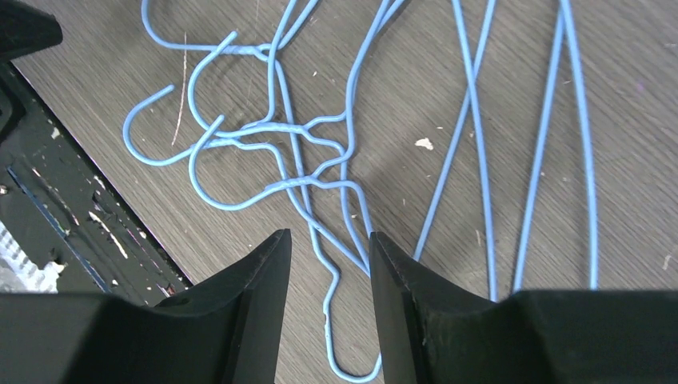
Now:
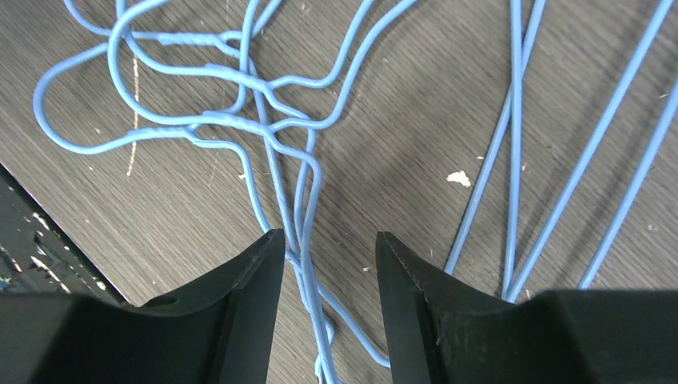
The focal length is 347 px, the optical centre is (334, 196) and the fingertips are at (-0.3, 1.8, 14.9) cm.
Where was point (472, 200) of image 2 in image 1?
[443, 169]
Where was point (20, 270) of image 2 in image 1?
[78, 224]
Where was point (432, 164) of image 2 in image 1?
[404, 133]
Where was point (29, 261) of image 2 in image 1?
[86, 215]
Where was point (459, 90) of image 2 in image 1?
[424, 78]
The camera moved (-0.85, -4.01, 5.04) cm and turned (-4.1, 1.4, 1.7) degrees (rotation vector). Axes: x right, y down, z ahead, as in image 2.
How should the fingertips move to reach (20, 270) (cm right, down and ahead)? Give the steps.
In image 1: (78, 224)
Lens distortion: small
Without the rotation = (78, 224) rotated by (4.1, -1.4, -1.7) degrees = (66, 207)
Shift in y = 207 - 270 = -63 px
Pixels from centre = 207 - 196 = 11 px
Depth = (focal length * move down - pixels from centre * move ahead) / shift = (347 * (-4.01) - 11 * 5.04) / (-63) = (-1391.47 - 55.44) / (-63) = -1446.91 / (-63) = 23.0 cm
Right of the camera: about -21.1 cm
Down from the camera: about 5.0 cm
From the fingertips = (right, down, depth) - fingertips = (-21.1, 5.0, 23.0) - (-0.3, 1.8, 14.9) = (-20.8, 3.2, 8.1) cm
Between the fingers? no
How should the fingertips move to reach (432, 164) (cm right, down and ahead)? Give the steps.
In image 1: (404, 133)
Lens distortion: small
Without the rotation = (404, 133) rotated by (4.1, -1.4, -1.7) degrees = (394, 105)
Shift in y = 105 - 164 = -59 px
Pixels from centre = 105 - 196 = -91 px
Depth = (focal length * move down - pixels from centre * move ahead) / shift = (347 * (-4.01) - (-91) * 5.04) / (-59) = (-1391.47 - (-458.64)) / (-59) = -932.83 / (-59) = 15.8 cm
Right of the camera = (x - centre x) * depth / focal length = (432 - 334) * 15.8 / 347 = 4.5 cm
Down from the camera = (y - centre y) * depth / focal length = (164 - 196) * 15.8 / 347 = -1.5 cm
From the fingertips = (right, down, depth) - fingertips = (4.5, -1.5, 15.8) - (-0.3, 1.8, 14.9) = (4.8, -3.3, 0.9) cm
Between the fingers? no
